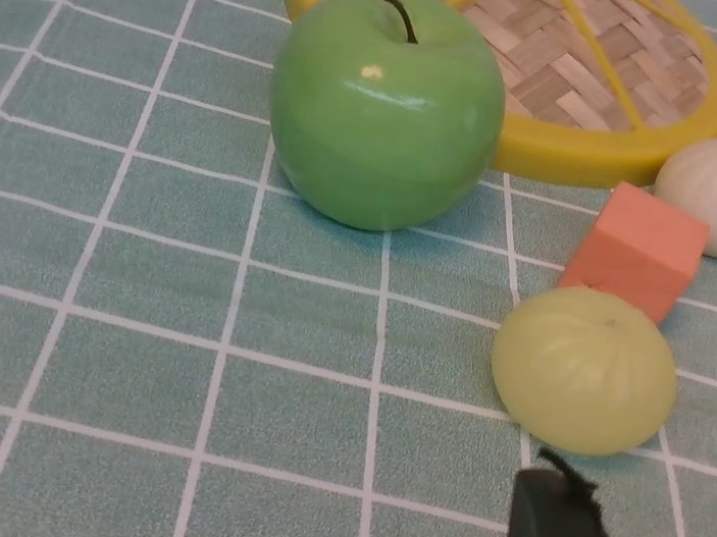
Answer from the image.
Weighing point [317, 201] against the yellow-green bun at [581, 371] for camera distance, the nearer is the yellow-green bun at [581, 371].
